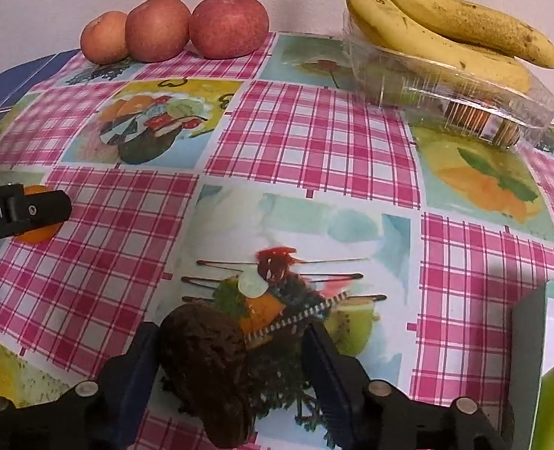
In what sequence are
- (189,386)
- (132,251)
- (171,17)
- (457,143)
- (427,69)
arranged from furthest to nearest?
(171,17), (457,143), (427,69), (132,251), (189,386)

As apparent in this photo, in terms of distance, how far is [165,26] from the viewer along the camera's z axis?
24.9 cm

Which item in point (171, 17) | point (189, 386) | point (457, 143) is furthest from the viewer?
point (171, 17)

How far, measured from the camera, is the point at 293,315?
0.425 feet

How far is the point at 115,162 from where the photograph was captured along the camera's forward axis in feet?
0.597

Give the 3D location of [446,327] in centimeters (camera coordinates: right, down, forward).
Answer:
(8.1, 4.5, 12.5)

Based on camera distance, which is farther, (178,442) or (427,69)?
(427,69)

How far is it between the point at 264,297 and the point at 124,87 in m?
0.239

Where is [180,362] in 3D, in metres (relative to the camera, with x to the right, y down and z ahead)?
(-0.030, 0.044, 0.088)

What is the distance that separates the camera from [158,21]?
0.244m

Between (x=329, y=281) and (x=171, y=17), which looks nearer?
(x=329, y=281)

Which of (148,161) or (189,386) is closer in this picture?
(189,386)

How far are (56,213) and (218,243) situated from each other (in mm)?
94

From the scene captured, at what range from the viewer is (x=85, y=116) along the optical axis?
0.218 metres

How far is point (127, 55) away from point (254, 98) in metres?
0.207

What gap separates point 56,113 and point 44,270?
0.181 metres

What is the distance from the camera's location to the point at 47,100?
0.249 meters

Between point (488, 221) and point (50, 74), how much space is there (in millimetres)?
503

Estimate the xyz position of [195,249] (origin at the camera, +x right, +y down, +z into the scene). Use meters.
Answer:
(-0.039, 0.012, 0.147)

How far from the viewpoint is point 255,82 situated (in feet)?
0.785

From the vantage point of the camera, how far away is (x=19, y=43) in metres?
0.340

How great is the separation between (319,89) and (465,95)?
11.5 cm

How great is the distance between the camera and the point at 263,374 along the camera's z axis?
0.115 metres
